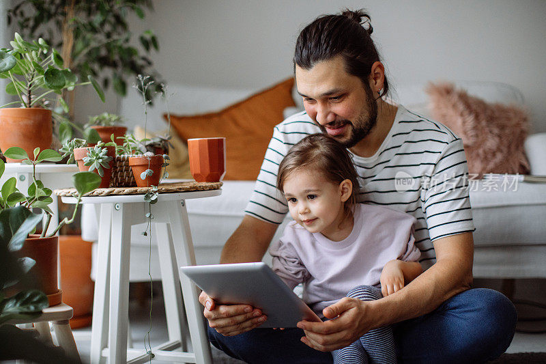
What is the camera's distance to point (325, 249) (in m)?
1.17

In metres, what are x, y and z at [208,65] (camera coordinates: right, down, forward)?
(-0.36, -0.65, 2.81)

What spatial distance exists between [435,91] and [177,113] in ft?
3.86

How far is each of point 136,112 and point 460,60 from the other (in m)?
1.69

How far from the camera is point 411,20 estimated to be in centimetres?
266

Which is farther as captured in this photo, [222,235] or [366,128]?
[222,235]

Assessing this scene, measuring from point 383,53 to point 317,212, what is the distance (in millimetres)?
1834

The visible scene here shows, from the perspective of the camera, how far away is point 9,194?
954 millimetres

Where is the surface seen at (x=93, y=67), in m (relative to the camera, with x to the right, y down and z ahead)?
(-0.99, -0.63, 2.75)

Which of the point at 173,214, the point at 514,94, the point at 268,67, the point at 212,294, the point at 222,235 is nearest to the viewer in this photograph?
the point at 212,294

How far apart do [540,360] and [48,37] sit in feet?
8.62

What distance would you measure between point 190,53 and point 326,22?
178 centimetres

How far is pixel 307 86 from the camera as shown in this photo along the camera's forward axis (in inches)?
44.4

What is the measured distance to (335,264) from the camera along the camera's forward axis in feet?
3.80

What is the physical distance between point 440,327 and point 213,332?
1.68ft

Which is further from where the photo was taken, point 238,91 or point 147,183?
point 238,91

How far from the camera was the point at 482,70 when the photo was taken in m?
2.63

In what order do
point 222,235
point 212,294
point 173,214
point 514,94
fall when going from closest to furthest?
point 212,294 → point 173,214 → point 222,235 → point 514,94

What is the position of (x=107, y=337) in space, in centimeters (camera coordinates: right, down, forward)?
(-41, 38, 122)

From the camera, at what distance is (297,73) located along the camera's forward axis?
117cm

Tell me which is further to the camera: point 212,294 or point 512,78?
point 512,78

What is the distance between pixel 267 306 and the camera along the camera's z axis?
0.95 metres

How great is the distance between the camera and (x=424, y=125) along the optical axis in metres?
1.22
